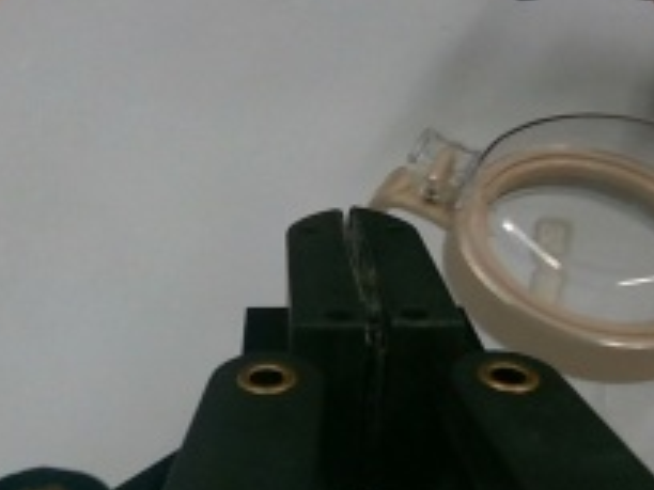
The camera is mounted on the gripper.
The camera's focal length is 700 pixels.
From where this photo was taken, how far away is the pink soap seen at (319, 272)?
no pink soap visible
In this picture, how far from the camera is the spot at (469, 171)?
about 21.8 cm
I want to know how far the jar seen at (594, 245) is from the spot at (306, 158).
about 17.7 cm
